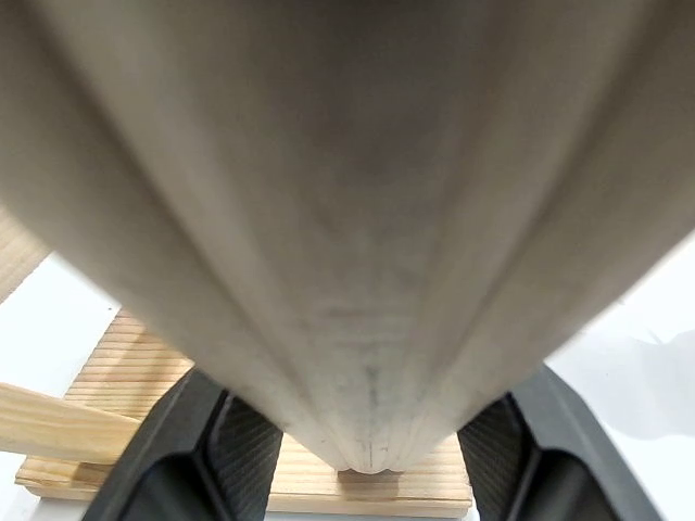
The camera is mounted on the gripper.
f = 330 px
Give me the depth of pixel (583, 72).
Answer: 3.0 centimeters
I need to know: is pixel (674, 380) over 14 centimeters from the camera? True or false?
Answer: True
what's the real distance pixel (150, 90) to pixel (636, 423)
Answer: 27.5 centimeters
